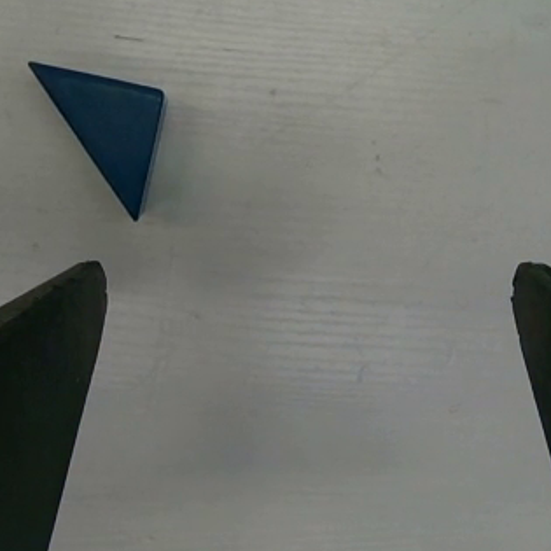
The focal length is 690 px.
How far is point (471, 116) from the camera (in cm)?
24.8
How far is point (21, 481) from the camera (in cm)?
10.5
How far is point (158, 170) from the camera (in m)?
0.232
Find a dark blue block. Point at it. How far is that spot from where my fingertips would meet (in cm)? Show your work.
Where the fingertips would meet: pixel (315, 263), depth: about 14.9 cm
Dark blue block: pixel (116, 116), depth: about 20.0 cm
Forward = object depth - fingertip depth = 20.0 - 14.9 = 5.1 cm
Right of the fingertips: about -5.8 cm
Down from the fingertips: about -3.7 cm
Distance = sqrt(forward^2 + right^2 + down^2) = sqrt(5.1^2 + (-5.8)^2 + (-3.7)^2) = 8.6 cm
